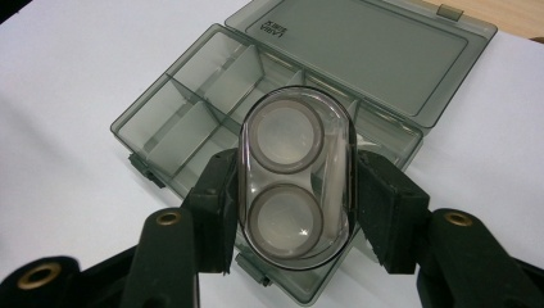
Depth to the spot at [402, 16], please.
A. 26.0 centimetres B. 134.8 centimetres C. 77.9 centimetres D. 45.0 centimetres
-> A.
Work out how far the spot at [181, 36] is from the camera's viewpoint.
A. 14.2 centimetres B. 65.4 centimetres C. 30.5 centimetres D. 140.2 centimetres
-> C.
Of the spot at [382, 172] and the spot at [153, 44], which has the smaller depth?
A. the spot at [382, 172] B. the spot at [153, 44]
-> A.
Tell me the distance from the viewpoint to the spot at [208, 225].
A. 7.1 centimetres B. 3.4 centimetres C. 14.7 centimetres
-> A.
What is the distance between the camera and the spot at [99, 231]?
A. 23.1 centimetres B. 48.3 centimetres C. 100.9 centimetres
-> A.
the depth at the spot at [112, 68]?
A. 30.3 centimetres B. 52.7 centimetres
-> A.
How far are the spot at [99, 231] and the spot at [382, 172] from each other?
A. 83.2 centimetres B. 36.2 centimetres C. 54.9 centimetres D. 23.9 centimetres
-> D.
